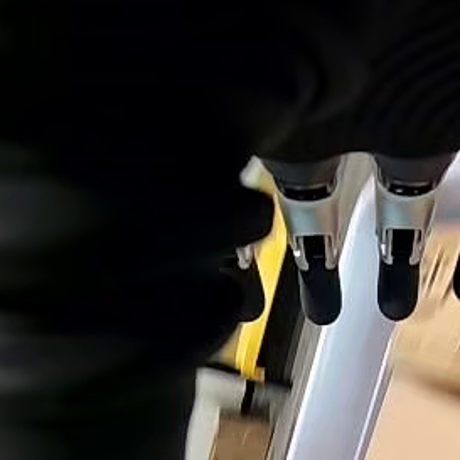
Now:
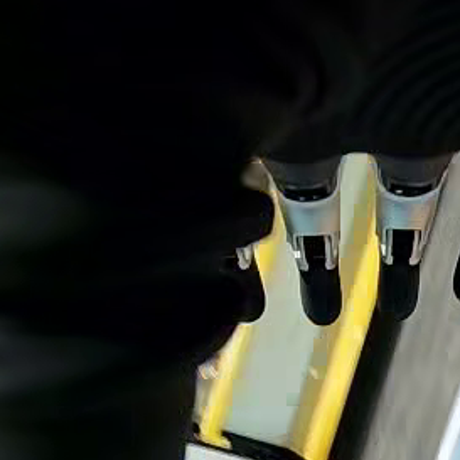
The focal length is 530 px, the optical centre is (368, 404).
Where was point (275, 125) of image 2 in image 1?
on the gripper
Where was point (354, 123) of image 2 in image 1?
on the gripper
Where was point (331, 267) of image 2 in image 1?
on the gripper
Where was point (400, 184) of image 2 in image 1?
on the gripper
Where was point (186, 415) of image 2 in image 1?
on the gripper
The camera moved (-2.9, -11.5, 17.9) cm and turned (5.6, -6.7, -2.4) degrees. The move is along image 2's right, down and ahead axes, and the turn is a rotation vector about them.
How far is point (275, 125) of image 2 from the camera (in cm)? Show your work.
In image 1: it moves with the camera, so can't triangulate
Depth by eye ≈ 5.3 cm
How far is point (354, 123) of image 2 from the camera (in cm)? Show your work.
In image 1: it moves with the camera, so can't triangulate
Depth by eye ≈ 7.2 cm
